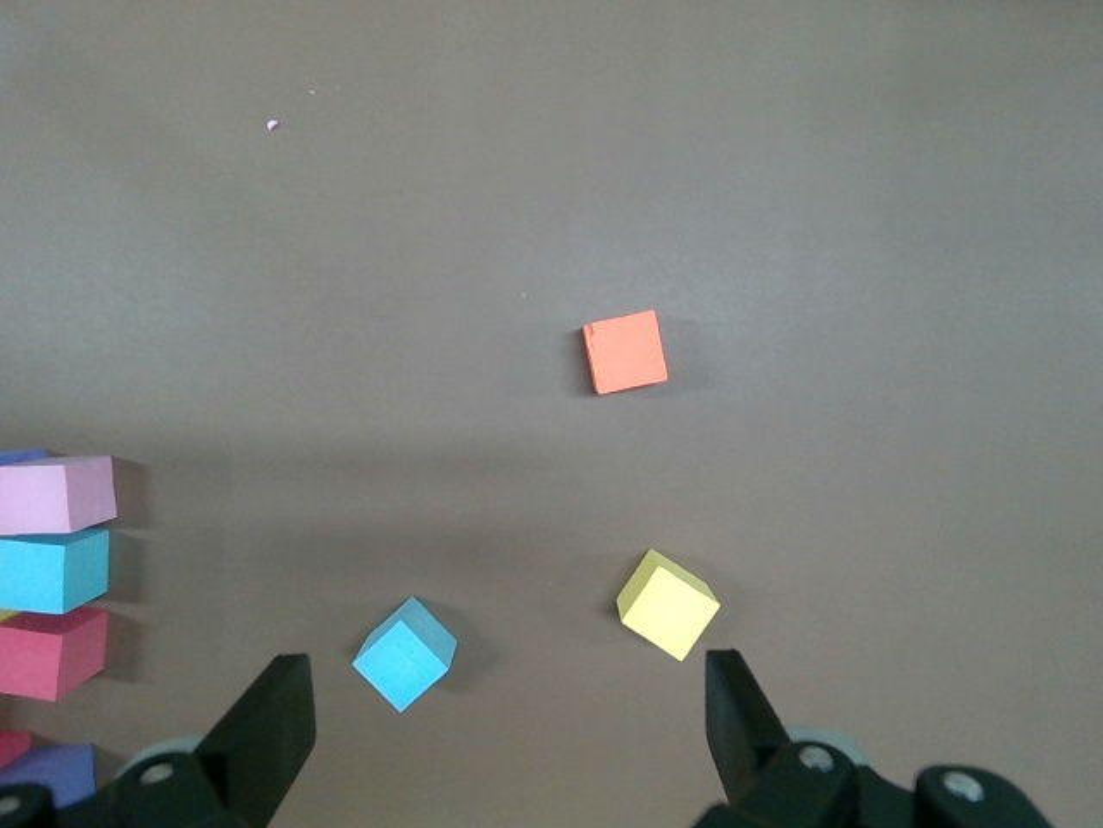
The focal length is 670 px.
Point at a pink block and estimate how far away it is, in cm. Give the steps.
Pixel: (57, 494)
Edge pixels: (56, 457), (59, 533)
Apparent size = sqrt((59 - 56)^2 + (533 - 457)^2) = 76 px
Actual size: about 6.5 cm
Distance = focal length * actual size / apparent size = 670 * 6.5 / 76 = 57.3 cm
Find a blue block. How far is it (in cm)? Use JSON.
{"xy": [52, 571], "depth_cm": 56.7}
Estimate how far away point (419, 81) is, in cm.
59.4
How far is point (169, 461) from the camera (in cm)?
62.0
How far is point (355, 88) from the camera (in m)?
0.595
